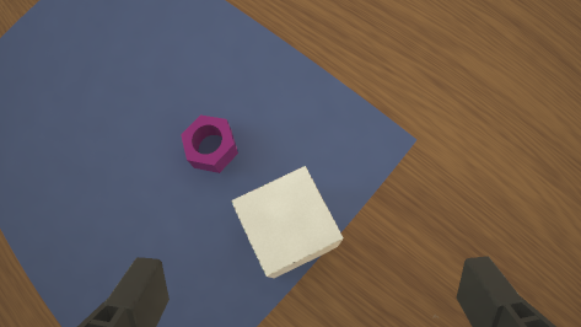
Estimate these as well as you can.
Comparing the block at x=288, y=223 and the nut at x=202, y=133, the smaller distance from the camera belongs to the block.
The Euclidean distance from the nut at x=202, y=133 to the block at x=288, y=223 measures 0.077 m.
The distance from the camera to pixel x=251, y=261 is 0.186 m.
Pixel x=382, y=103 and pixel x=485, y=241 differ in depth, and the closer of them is pixel x=485, y=241.
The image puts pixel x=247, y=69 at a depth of 0.221 m.
